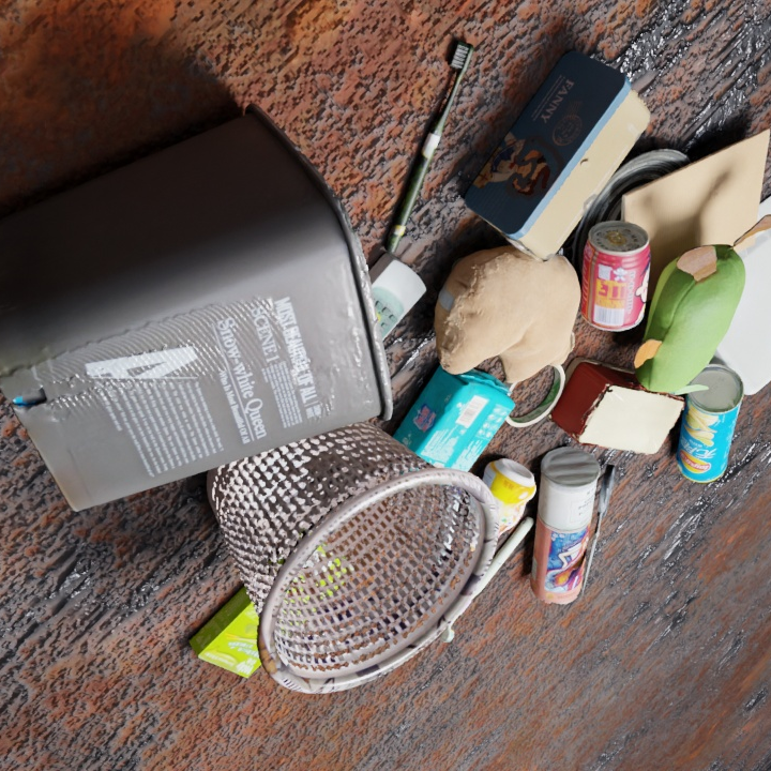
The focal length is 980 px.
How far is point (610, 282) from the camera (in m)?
0.954
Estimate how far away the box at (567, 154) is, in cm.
86.6
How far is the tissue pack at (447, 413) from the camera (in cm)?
99.8
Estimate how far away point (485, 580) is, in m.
1.218
